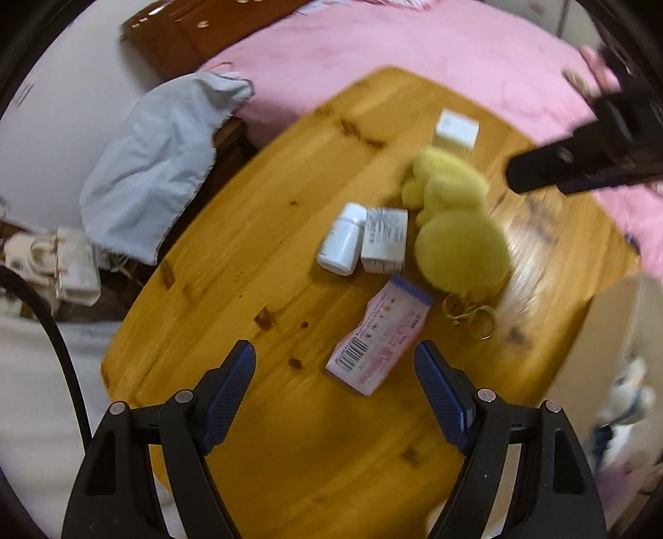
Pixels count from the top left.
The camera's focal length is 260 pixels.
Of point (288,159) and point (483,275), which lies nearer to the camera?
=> Point (483,275).
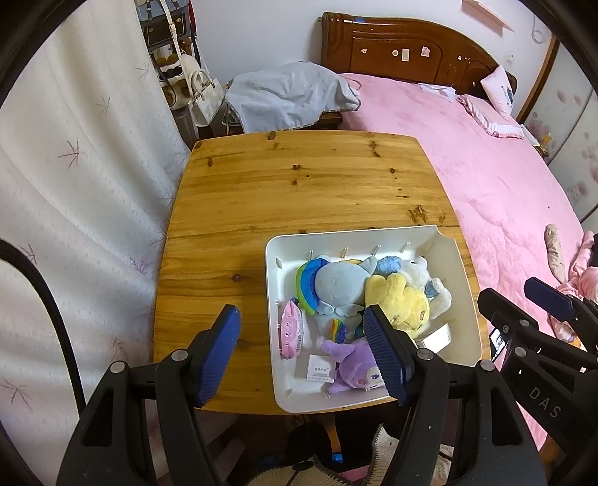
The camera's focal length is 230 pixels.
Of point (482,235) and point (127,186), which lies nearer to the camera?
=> Point (127,186).
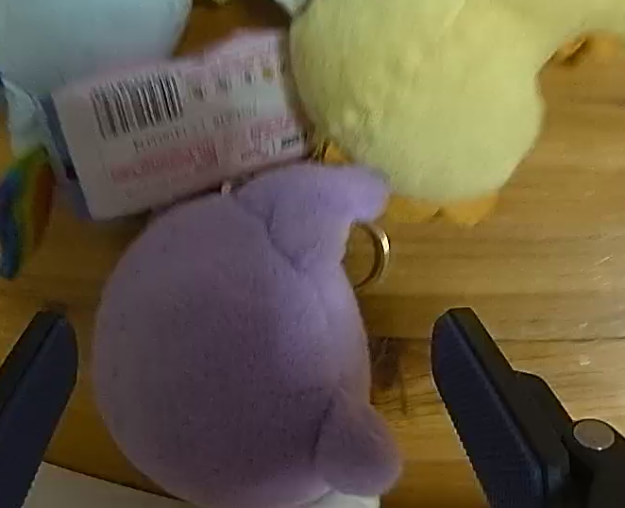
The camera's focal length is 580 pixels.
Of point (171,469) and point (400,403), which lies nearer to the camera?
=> Point (171,469).
